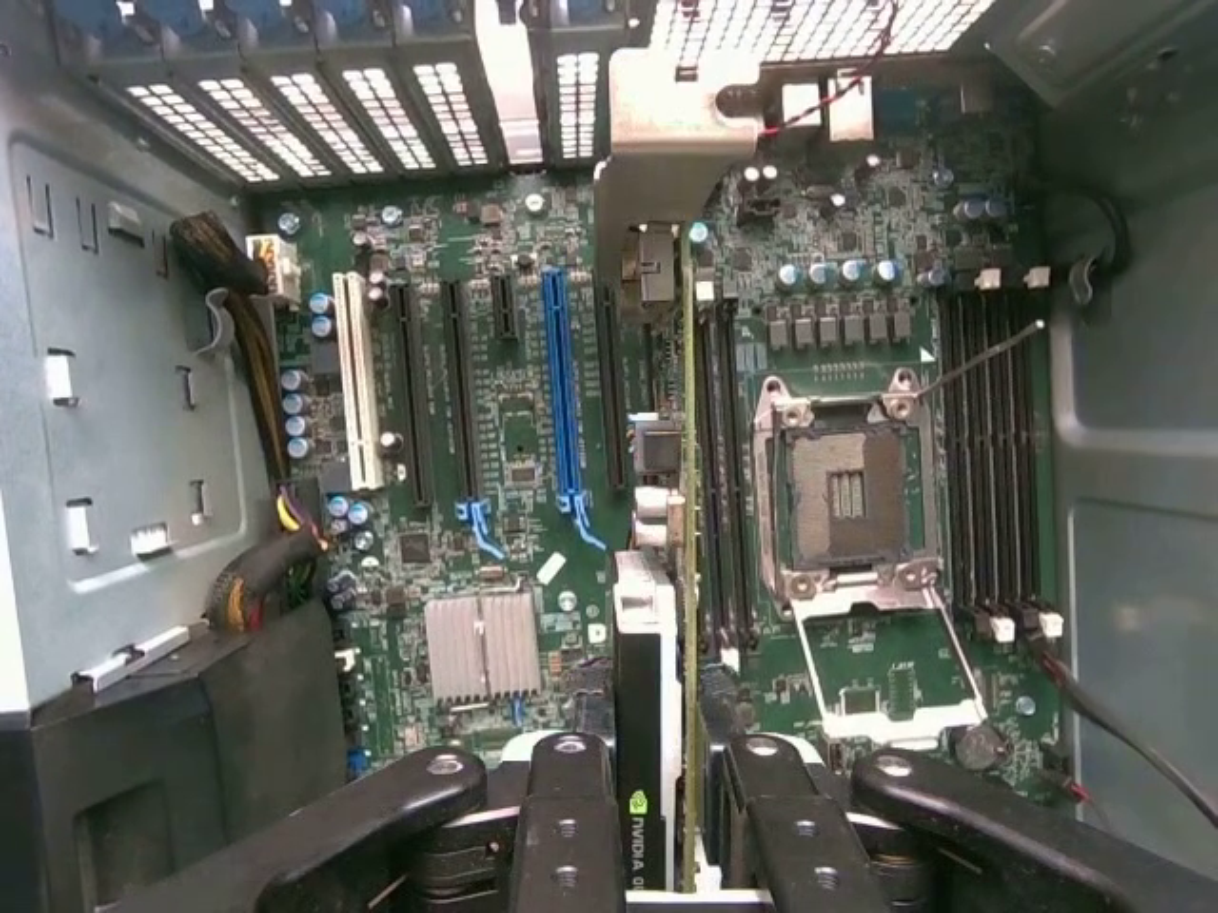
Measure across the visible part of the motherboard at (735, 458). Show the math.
Real size ≈ 30.9 cm
Edges: (319, 485), (1048, 438)
Size in pixels = √((1048 - 319)² + (485 - 438)²) = 731 px
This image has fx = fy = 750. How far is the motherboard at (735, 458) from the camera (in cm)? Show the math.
Distance = focal length × real size / size in pixels = 750 × 30.9 / 731 = 31.7 cm
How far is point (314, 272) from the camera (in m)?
0.31
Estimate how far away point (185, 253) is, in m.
0.26
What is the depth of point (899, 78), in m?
0.29
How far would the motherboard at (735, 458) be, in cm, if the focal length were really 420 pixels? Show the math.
Distance = focal length × real size / size in pixels = 420 × 30.9 / 731 = 17.8 cm
